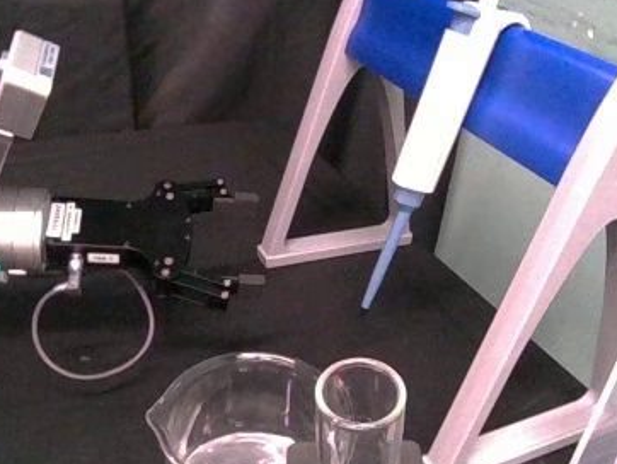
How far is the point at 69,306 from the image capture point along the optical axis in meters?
0.56

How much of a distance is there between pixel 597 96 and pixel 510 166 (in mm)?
639

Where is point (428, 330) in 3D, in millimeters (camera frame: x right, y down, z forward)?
(105, 86, 586)

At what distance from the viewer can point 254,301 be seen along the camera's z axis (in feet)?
1.96

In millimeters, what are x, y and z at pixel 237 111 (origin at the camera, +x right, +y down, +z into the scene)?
(-98, -166, 938)

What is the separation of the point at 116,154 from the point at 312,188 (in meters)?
0.25

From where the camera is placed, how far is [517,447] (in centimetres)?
46.1

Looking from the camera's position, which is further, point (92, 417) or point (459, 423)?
point (92, 417)

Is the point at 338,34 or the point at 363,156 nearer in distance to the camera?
the point at 338,34

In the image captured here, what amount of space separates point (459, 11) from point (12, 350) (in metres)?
0.40

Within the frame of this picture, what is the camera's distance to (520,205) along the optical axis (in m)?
0.98

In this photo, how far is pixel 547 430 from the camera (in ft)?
1.57

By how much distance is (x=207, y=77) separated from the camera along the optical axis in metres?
0.90

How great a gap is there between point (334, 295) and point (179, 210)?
0.19 m

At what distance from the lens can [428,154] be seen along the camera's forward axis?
0.43 m

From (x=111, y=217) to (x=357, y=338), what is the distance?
0.753 ft

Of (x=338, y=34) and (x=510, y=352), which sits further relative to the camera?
(x=338, y=34)

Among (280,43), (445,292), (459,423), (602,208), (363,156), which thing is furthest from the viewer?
(363,156)

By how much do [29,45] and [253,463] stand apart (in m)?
0.26

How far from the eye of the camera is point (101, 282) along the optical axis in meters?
0.59

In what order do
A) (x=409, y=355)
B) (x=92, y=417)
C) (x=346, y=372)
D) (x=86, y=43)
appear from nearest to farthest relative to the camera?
(x=346, y=372) → (x=92, y=417) → (x=409, y=355) → (x=86, y=43)

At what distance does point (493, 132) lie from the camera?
1.362ft

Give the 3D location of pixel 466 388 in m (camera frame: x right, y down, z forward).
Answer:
(0.098, 0.097, 0.416)
